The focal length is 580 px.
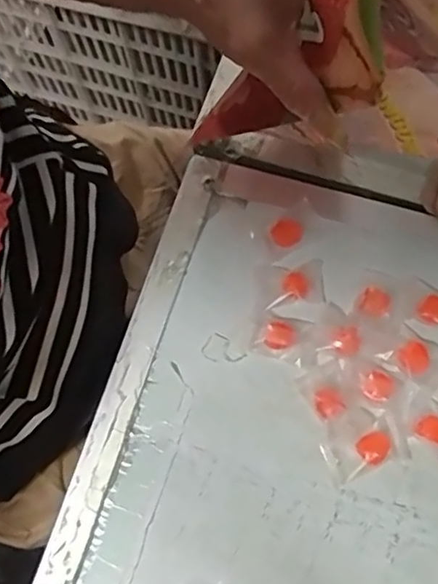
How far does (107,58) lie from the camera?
3.155 ft

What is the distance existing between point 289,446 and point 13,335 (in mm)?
186

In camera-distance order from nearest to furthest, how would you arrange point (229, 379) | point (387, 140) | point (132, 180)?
point (229, 379)
point (387, 140)
point (132, 180)

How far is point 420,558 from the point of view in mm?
348

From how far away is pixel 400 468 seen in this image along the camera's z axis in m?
0.365

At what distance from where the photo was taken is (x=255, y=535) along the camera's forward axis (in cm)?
36.1

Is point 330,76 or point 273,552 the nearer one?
point 330,76

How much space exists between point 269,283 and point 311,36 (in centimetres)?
17.4

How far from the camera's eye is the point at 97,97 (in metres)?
1.051

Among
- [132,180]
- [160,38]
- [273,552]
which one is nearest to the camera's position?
[273,552]

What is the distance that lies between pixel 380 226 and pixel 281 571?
250 millimetres

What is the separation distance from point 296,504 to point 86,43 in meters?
0.820

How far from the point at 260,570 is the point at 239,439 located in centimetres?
8.3

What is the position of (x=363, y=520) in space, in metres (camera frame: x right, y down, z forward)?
(0.093, 0.147, 0.358)

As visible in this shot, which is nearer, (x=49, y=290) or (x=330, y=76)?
(x=330, y=76)

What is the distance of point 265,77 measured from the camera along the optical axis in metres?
0.290

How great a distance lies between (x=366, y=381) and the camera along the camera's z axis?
374 mm

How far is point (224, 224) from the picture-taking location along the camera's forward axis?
16.98 inches

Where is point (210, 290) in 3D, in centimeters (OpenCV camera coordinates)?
(-0.5, -0.1, 41.7)

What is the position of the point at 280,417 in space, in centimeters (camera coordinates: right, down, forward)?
(4.2, 8.5, 38.3)

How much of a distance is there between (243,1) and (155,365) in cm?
22.7

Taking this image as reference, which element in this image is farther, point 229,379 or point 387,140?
point 387,140

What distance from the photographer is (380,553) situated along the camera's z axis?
1.154 feet
